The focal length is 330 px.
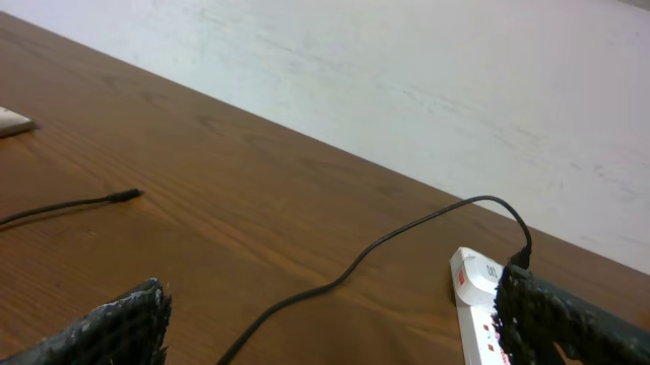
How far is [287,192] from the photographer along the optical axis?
0.454m

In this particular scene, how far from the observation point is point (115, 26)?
65.3 centimetres

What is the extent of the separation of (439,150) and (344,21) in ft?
0.899

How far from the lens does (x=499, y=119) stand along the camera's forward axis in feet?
1.779

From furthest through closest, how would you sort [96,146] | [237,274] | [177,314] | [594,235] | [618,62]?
[594,235]
[618,62]
[96,146]
[237,274]
[177,314]

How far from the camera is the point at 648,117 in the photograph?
49.2cm

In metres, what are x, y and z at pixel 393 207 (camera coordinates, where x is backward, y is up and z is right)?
(-0.507, -0.041, 0.110)

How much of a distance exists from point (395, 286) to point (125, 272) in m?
0.263

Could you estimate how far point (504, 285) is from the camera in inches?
3.56

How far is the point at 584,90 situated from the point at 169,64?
28.76 inches

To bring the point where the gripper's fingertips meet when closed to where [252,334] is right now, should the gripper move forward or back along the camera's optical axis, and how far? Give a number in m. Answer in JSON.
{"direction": "forward", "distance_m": 0.168}

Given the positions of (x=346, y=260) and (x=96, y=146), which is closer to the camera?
(x=346, y=260)

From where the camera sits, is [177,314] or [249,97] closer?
[177,314]

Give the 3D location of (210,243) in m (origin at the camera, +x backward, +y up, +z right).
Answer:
(-0.330, -0.063, -0.112)

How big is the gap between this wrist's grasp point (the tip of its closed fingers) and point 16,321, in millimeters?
247

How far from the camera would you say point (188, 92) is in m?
0.644

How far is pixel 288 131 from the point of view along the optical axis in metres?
0.630

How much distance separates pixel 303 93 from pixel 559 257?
51.7 cm

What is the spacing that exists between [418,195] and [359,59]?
25.4 centimetres

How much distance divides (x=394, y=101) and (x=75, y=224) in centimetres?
48.0

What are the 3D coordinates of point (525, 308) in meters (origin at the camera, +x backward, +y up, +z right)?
(-0.081, -0.032, 0.050)

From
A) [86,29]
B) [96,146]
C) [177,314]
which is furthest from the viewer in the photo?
[86,29]

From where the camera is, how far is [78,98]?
1.621 feet

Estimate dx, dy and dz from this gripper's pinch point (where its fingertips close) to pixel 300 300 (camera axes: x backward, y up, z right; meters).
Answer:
(-0.211, -0.077, -0.020)

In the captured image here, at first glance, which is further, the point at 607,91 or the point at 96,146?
the point at 607,91

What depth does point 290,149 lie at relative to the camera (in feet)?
1.862

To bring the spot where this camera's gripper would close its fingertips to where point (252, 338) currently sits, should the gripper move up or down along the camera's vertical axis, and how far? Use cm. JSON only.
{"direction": "down", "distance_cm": 9.0}
